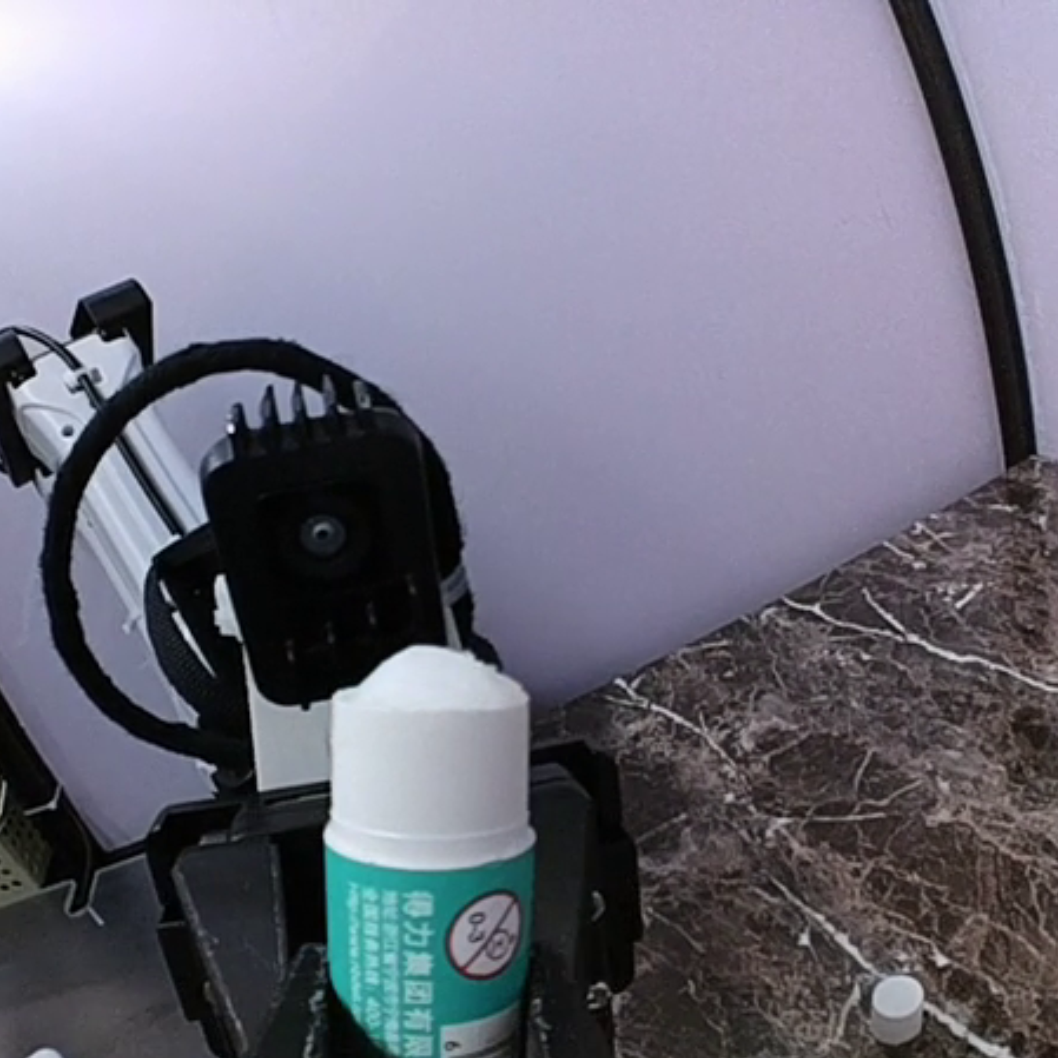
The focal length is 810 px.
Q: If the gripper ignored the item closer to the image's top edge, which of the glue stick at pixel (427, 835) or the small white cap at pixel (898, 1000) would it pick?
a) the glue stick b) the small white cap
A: b
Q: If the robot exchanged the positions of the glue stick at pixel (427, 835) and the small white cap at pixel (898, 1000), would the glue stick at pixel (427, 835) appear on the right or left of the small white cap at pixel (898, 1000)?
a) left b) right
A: b
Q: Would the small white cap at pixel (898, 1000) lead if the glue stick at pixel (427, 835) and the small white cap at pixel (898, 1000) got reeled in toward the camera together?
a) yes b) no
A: b
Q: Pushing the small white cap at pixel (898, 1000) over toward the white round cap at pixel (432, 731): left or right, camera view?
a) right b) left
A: b
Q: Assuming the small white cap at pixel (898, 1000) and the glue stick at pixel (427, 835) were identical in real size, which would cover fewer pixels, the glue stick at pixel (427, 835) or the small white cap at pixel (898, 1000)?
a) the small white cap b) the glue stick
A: a
